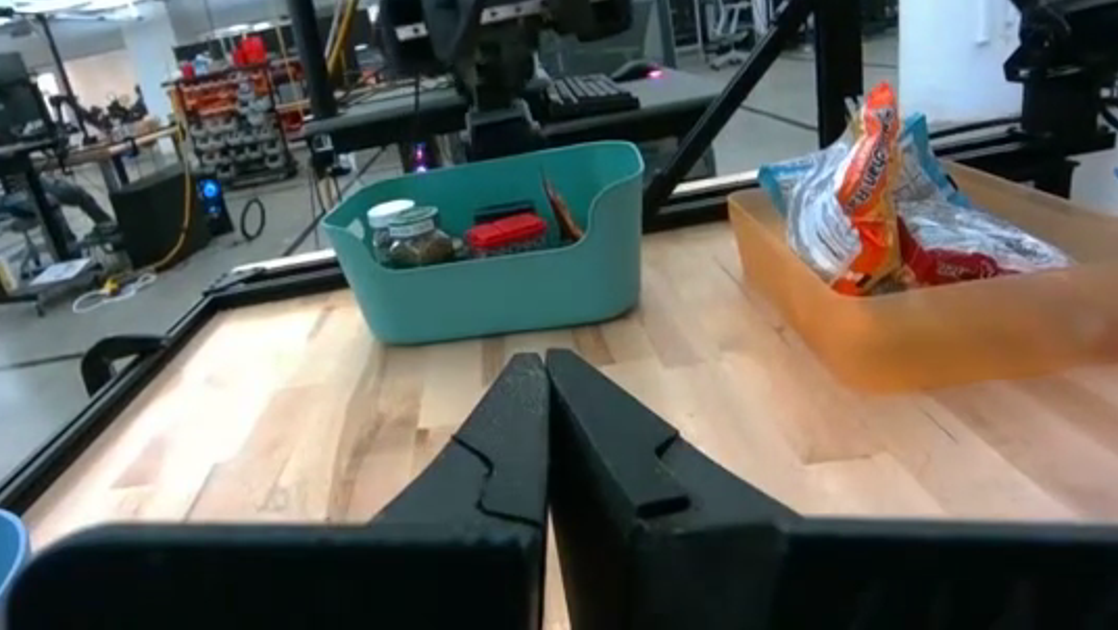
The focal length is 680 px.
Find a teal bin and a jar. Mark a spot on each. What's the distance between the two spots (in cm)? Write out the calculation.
Teal bin: pixel (493, 276), depth ≈ 54.0 cm
Jar: pixel (411, 238), depth ≈ 57.2 cm
Offset in the image plane ≈ 7.5 cm
Depth offset = 57.2 − 54.0 = 3.2 cm
Distance = √(offset in the image plane² + depth offset²) = √(7.5² + 3.2²) = 8.2 cm
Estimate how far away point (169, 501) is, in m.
0.434
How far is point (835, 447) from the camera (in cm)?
35.6
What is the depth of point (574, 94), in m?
1.222
